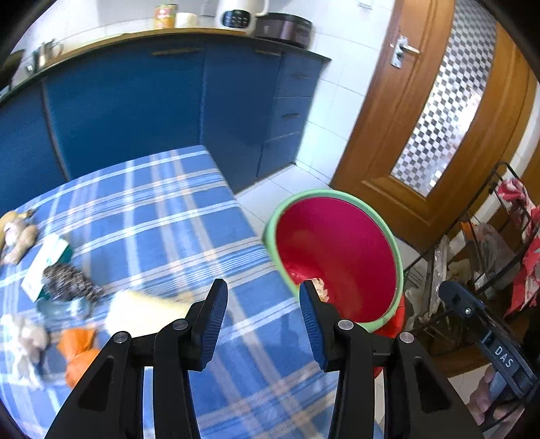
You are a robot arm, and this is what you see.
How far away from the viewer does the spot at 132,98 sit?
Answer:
38 cm
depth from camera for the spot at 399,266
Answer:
30 cm
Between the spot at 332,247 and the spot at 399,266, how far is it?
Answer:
16 cm
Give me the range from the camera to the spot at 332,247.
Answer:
44 cm
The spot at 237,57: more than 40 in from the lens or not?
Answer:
No
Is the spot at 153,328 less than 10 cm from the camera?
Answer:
No
